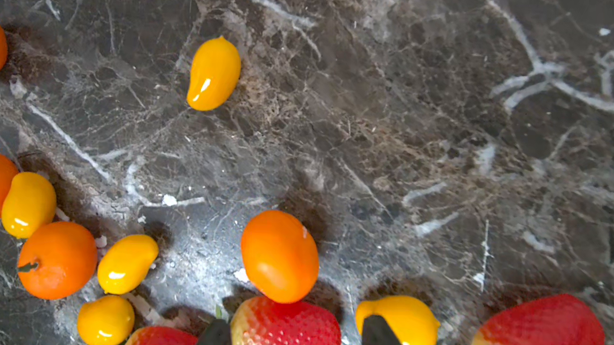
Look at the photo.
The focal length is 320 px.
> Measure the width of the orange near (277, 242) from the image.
roughly 4.2 centimetres
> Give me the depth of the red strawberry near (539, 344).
Approximately 13.6 centimetres.
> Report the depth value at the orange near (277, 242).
The orange near (277, 242) sits about 15.3 centimetres away.
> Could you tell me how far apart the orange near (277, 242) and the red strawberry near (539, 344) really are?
About 11.9 centimetres apart.
